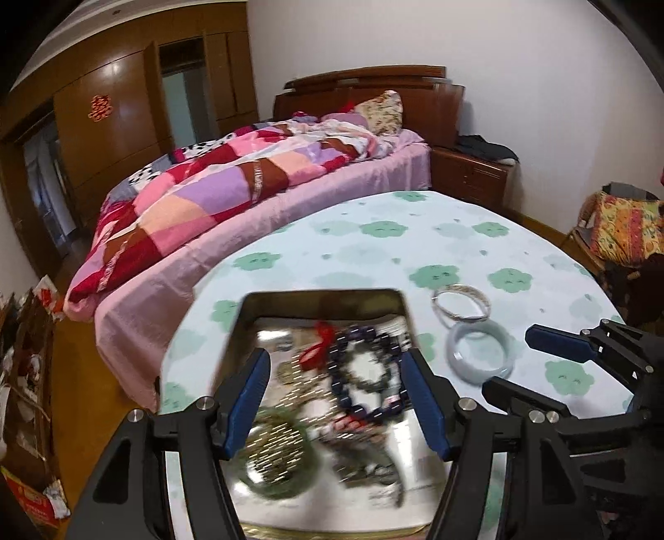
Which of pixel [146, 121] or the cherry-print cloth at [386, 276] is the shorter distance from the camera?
Not in view.

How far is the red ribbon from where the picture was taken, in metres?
0.22 m.

